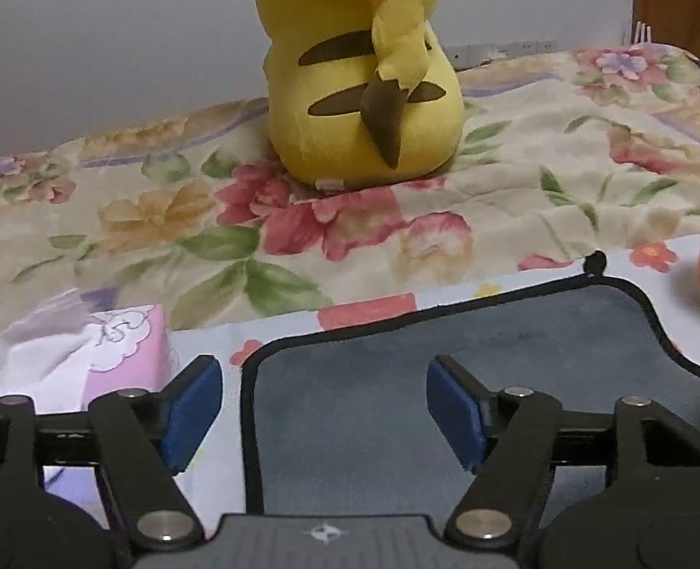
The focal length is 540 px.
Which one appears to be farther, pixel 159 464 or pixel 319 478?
pixel 319 478

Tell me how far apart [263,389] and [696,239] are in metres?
0.433

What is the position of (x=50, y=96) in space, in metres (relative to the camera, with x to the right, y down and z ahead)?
(-0.898, -0.551, 1.360)

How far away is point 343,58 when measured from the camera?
534 millimetres

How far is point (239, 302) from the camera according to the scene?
0.470m

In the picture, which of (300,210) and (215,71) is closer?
(300,210)

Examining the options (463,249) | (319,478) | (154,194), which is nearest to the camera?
(319,478)

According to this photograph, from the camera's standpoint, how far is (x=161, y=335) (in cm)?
33.3

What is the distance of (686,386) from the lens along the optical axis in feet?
0.966

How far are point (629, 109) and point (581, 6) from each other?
3.572 feet

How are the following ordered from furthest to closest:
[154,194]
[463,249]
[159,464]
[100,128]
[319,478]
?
[100,128]
[154,194]
[463,249]
[319,478]
[159,464]

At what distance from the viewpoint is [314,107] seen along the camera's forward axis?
1.813ft

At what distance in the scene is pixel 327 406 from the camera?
331 mm

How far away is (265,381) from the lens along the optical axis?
353 millimetres

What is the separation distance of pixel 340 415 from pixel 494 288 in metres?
0.180

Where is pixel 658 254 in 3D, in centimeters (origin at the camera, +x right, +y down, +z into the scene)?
(29.0, -2.3, 44.5)

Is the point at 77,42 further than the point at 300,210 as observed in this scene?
Yes

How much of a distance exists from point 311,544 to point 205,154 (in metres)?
0.711

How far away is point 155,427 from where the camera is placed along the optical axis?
0.312 feet

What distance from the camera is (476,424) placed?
10.2 centimetres

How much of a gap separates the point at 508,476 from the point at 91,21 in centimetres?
160.2

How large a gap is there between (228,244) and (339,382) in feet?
0.815

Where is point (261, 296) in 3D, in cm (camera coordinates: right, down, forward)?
(-7.9, 1.1, 47.5)
